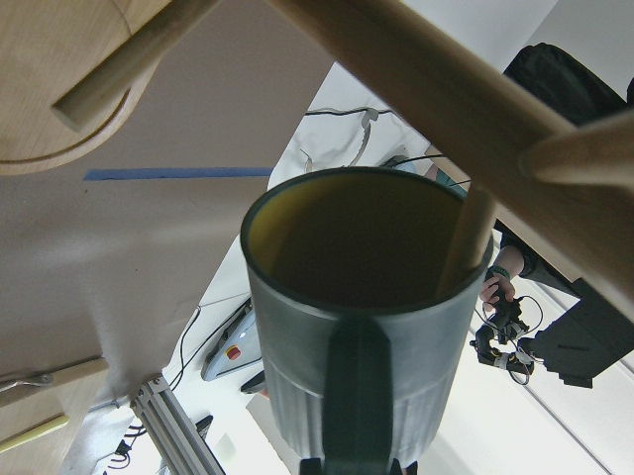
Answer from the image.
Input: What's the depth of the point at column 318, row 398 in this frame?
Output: about 14.9 cm
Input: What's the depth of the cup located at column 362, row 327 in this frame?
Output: about 12.6 cm
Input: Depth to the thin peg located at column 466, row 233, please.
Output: about 13.3 cm
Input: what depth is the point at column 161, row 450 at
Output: about 63.1 cm
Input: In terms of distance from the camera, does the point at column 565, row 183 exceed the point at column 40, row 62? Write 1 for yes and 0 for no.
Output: 0
